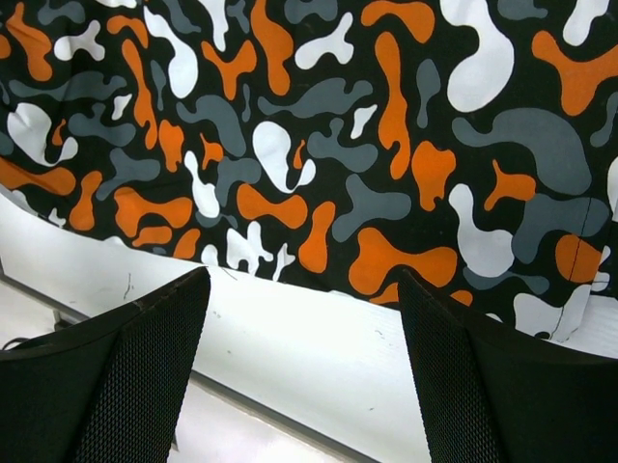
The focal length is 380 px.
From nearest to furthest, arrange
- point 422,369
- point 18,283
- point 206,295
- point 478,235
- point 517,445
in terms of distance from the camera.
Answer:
point 517,445
point 422,369
point 206,295
point 478,235
point 18,283

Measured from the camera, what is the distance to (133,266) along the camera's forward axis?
0.390 metres

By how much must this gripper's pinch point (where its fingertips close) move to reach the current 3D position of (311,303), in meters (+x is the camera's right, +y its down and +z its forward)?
(0.001, 0.040, 0.153)

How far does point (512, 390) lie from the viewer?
6.2 cm

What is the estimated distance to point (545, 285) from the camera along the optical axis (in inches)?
8.37

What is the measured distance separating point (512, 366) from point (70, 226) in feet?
1.337

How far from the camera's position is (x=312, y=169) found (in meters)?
0.256

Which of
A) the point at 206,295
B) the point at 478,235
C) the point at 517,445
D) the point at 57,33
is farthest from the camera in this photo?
the point at 57,33

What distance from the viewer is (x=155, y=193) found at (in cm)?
32.2

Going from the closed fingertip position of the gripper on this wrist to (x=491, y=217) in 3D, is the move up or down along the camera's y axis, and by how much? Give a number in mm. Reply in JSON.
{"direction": "up", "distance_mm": 26}

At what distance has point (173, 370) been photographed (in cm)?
11.4

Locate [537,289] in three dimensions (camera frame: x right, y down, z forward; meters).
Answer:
(0.126, 0.035, 0.215)

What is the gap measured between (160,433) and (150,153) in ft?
0.853

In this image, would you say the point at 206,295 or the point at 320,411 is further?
the point at 320,411

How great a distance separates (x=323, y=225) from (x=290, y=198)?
0.031 m

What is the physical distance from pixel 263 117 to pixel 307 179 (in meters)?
0.053

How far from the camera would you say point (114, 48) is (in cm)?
30.0

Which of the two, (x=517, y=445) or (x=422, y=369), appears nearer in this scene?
(x=517, y=445)

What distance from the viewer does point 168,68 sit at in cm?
28.6

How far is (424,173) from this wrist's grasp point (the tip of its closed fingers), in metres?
0.115

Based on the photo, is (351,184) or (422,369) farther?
(351,184)

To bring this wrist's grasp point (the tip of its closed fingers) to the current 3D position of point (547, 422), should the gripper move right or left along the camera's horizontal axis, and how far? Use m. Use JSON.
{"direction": "right", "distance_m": 0.041}

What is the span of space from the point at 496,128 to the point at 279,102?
135 millimetres

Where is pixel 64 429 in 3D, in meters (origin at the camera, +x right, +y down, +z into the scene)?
(-0.045, 0.036, 0.066)

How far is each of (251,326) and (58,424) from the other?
0.281 metres

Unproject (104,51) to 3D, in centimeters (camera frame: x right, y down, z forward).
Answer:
(-17.2, -14.4, 30.3)

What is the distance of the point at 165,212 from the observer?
12.69 inches
